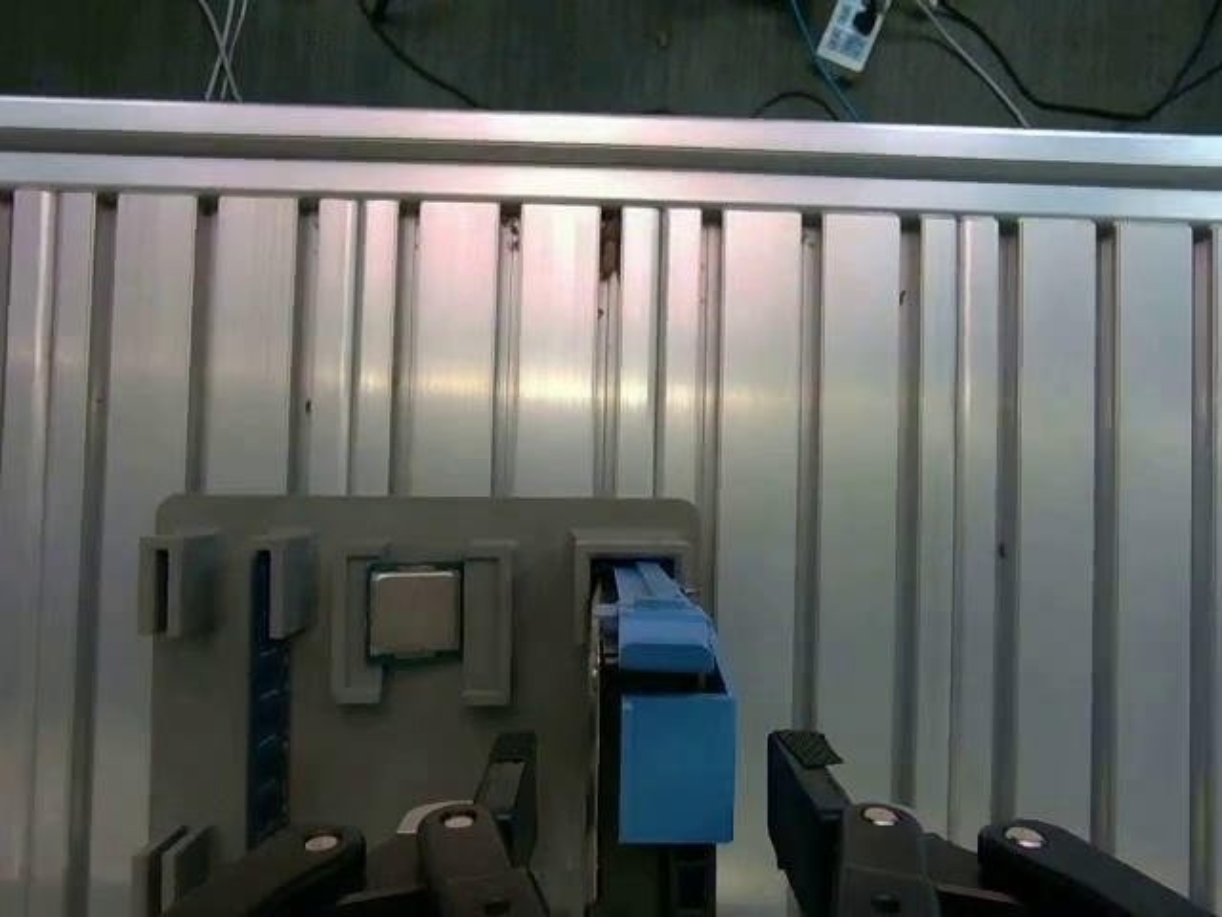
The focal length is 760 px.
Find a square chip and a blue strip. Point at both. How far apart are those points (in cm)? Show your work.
Square chip: at (415, 612), depth ≈ 27.6 cm
Blue strip: at (270, 709), depth ≈ 26.9 cm
Difference across the image ≈ 6.1 cm
Depth difference = 27.6 - 26.9 = 0.7 cm
Distance = √(difference across the image² + depth difference²) = √(6.1² + 0.7²) = 6.1 cm
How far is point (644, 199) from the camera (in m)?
0.300
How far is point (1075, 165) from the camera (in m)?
0.302
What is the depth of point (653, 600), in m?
0.152
